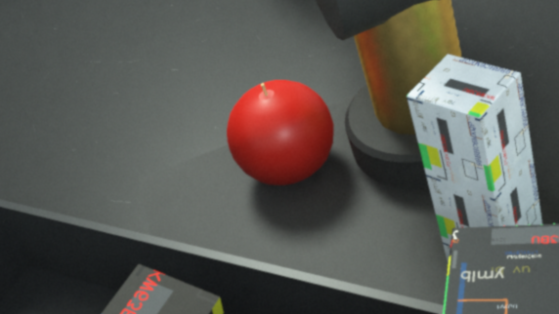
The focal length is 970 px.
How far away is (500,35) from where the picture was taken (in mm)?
831

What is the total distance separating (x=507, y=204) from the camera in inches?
20.75

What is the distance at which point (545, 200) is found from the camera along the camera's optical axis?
2.228 ft

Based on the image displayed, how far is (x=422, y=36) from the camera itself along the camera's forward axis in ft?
2.16

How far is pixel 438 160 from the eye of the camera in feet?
1.73

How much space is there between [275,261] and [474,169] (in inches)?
9.19

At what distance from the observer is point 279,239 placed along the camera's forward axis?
72.2 cm

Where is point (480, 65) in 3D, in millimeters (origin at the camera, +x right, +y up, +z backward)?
(103, 47, -507)

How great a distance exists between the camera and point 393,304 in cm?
55.2

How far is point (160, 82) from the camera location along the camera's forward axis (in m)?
0.93

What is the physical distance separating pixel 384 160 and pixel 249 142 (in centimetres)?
10.0

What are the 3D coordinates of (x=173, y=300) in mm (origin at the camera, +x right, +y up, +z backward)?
(-62, -85, -566)

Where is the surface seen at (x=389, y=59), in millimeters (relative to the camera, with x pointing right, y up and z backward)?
(75, 67, -673)

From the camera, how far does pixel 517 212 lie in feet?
1.77
